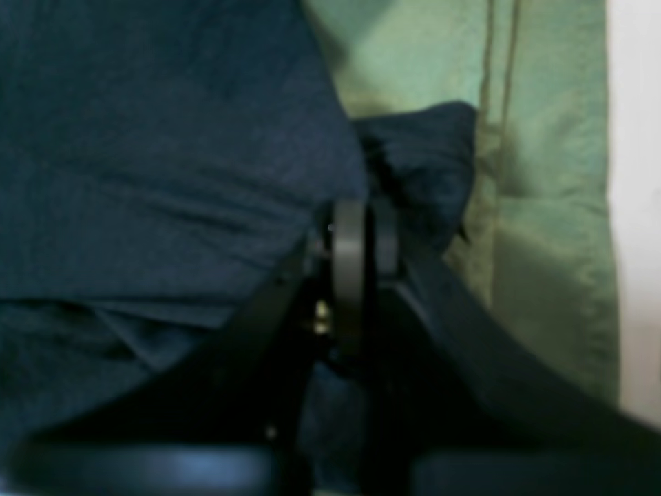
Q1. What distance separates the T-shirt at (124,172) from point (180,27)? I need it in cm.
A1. 6.3 centimetres

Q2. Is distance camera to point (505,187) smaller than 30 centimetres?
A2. yes

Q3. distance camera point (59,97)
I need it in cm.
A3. 16.0 centimetres

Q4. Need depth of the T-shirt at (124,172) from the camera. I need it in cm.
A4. 15.4 centimetres

